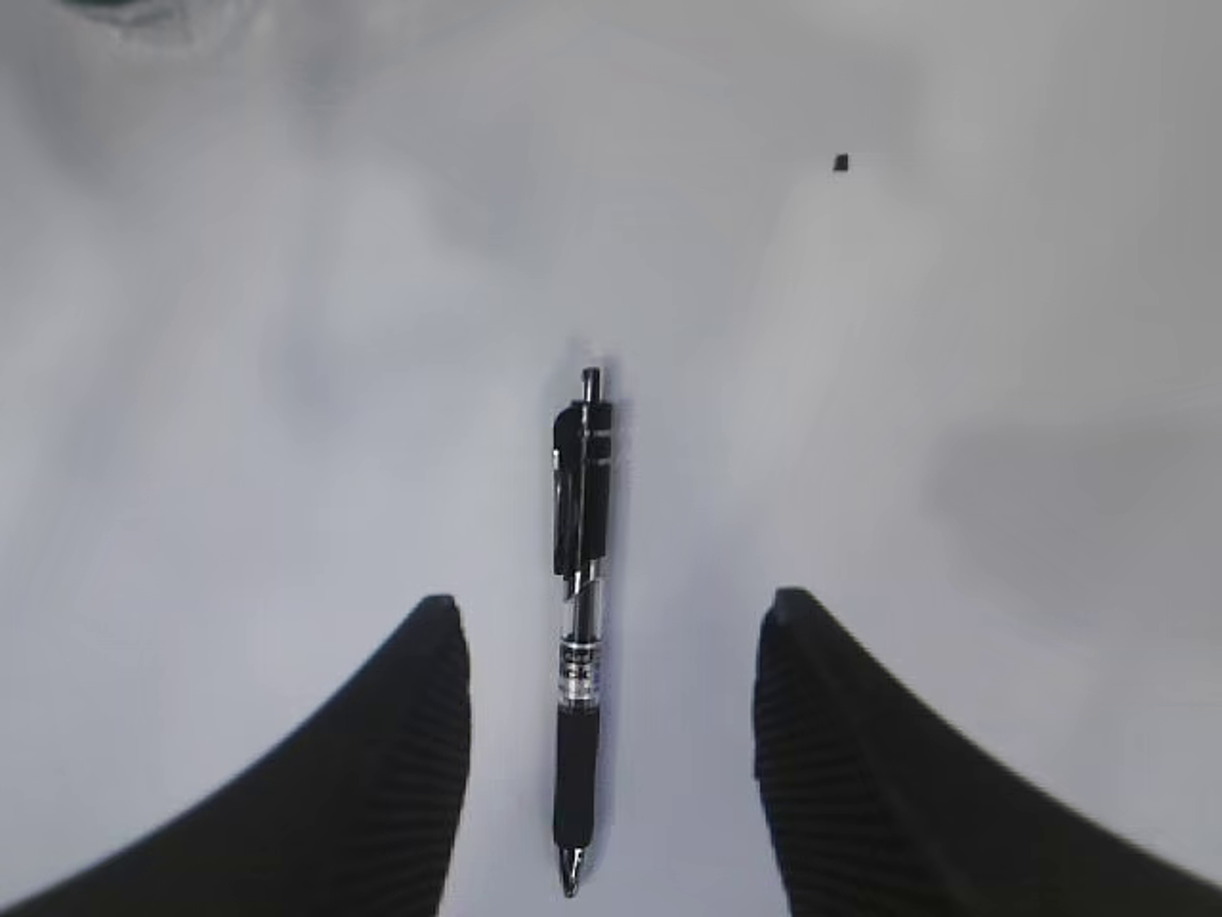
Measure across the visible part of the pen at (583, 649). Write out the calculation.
Actual size ≈ 13.9 cm
Edge pixels: (583, 369), (583, 866)
Size in the image = 866 - 369 = 497 px
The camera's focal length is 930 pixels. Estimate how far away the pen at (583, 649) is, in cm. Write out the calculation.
Depth = focal length * actual size / size in the image = 930 * 13.9 / 497 = 26.0 cm
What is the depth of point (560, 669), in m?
0.254
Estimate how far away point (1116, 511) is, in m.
0.253
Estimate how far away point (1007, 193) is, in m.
0.248
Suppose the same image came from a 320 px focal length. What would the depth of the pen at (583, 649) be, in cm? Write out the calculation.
Depth = focal length * actual size / size in the image = 320 * 13.9 / 497 = 8.9 cm
